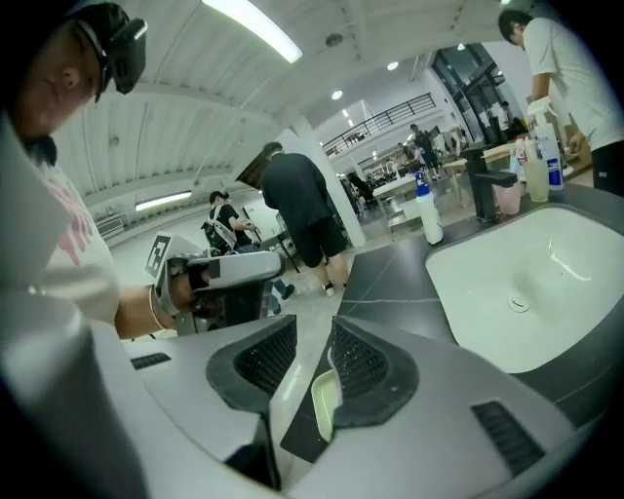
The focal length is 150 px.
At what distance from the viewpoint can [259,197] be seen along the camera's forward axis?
16.005 feet

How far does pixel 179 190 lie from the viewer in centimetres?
235.1

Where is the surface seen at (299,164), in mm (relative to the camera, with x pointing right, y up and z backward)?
(-124, 724, -1222)

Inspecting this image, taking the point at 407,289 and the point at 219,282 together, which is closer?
the point at 219,282

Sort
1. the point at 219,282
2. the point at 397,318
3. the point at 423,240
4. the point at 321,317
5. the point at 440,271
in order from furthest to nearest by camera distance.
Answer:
the point at 321,317
the point at 423,240
the point at 440,271
the point at 397,318
the point at 219,282

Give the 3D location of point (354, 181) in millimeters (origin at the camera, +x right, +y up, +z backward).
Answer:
(972, 1513, -3306)

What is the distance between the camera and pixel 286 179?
4.007 ft

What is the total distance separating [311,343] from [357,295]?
3.653 ft

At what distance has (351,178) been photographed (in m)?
3.31

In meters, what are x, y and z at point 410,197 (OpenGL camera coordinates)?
(1.465, 0.719, -1.936)

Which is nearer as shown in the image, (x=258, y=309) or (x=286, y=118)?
(x=258, y=309)

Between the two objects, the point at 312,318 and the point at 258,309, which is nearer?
the point at 258,309

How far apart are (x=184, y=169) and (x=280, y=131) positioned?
1.99 m

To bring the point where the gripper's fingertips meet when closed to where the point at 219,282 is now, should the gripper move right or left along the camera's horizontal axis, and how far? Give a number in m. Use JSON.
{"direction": "left", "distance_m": 0.086}

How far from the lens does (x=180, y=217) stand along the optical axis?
3155 millimetres

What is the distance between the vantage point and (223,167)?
294.7cm

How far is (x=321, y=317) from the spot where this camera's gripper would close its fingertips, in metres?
1.45

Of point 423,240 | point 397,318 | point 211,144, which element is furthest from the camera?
point 211,144

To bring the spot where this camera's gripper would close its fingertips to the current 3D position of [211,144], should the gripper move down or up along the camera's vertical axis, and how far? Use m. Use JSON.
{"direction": "up", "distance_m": 1.830}

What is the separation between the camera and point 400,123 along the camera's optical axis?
4.60m

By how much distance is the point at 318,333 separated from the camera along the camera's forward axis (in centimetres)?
119.8

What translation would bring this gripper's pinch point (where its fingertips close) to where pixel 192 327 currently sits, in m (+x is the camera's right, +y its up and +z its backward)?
(-0.126, -0.039, -0.016)

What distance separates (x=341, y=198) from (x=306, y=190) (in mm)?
1311

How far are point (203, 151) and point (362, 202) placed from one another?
3.99 m

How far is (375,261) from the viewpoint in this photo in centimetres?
38.4

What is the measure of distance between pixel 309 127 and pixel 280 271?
2.90m

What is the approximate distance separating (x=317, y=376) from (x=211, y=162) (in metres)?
3.69
